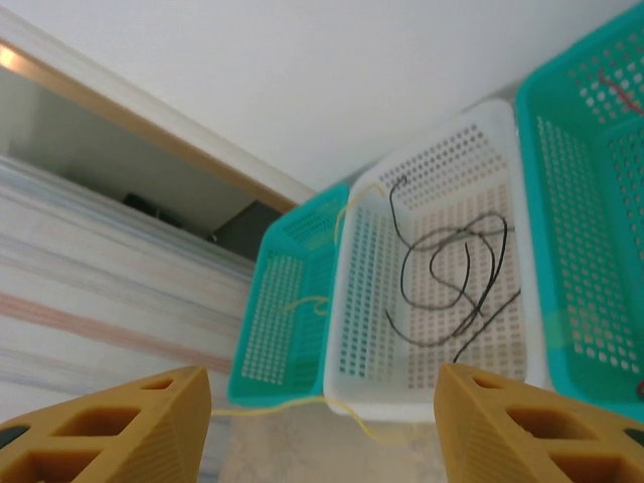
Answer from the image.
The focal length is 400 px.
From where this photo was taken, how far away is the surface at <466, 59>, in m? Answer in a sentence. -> From the lens, the surface at <466, 59> is about 0.541 meters away.
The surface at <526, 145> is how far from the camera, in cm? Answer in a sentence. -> The estimated depth of the surface at <526, 145> from the camera is 39.0 centimeters.
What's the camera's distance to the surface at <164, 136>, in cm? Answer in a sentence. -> Seen from the camera, the surface at <164, 136> lies at a depth of 76.0 centimeters.
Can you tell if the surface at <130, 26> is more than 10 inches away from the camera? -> Yes.
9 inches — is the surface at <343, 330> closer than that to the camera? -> No.
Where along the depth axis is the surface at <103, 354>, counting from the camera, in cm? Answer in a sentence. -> The surface at <103, 354> lies at roughly 78.7 centimeters from the camera.
